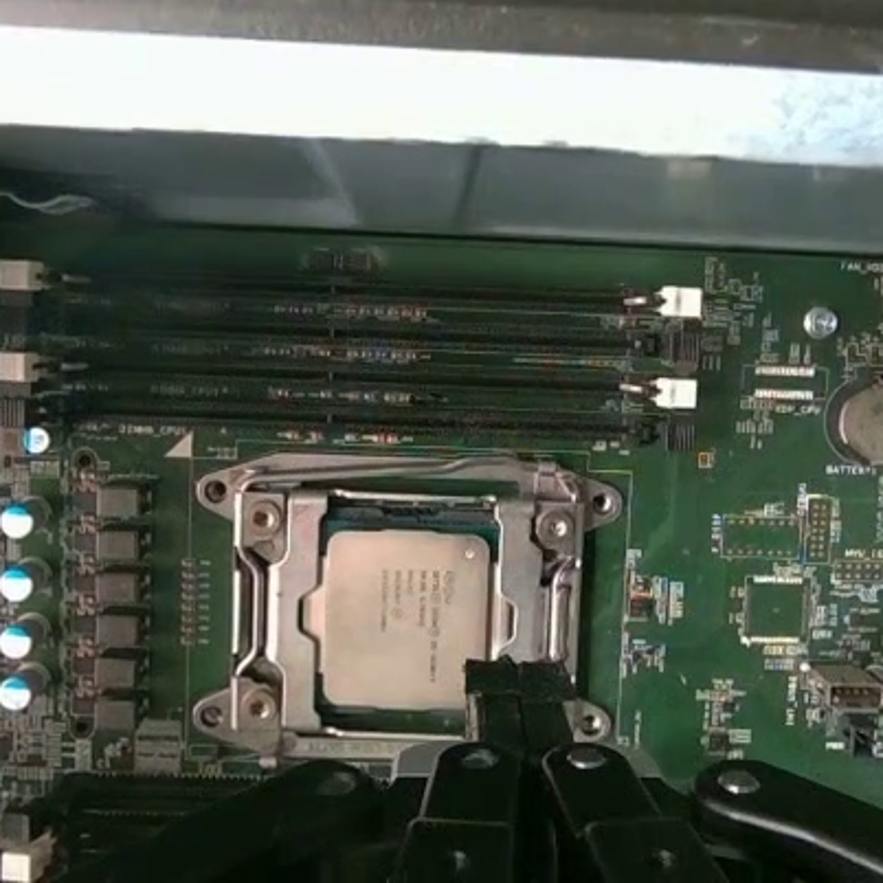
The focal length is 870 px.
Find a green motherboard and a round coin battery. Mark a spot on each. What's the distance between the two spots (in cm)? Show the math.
Green motherboard: at (752, 488), depth ≈ 22.0 cm
Round coin battery: at (873, 420), depth ≈ 21.4 cm
Offset in the image plane ≈ 3.3 cm
Depth offset = 22.0 - 21.4 = 0.6 cm
Total distance = sqrt(offset in the image plane^2 + depth offset^2) = sqrt(3.3^2 + 0.6^2) = 3.4 cm
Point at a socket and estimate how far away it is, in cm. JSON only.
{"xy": [258, 609], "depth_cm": 21.2}
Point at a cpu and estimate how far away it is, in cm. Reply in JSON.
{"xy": [400, 624], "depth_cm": 21.0}
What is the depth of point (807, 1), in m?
0.063
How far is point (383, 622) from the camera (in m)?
0.210
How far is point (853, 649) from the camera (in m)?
0.224
